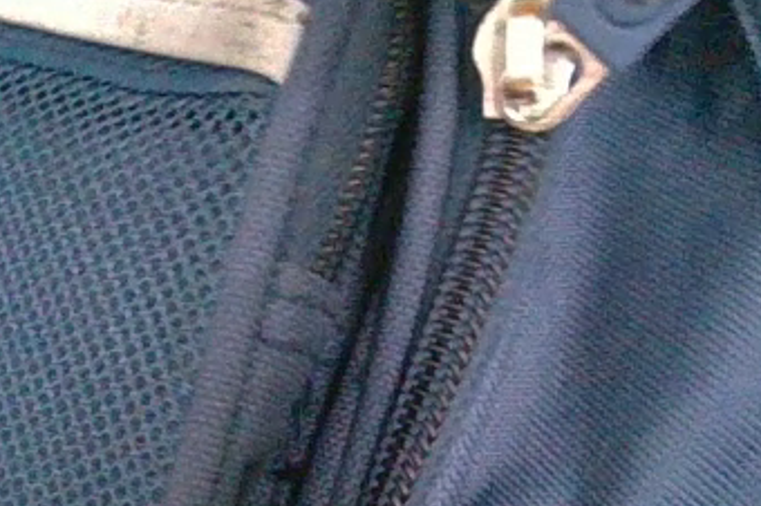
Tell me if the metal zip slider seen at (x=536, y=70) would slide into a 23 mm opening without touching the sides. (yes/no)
yes
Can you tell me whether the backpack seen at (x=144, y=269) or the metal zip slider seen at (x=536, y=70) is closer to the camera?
The metal zip slider, I think.
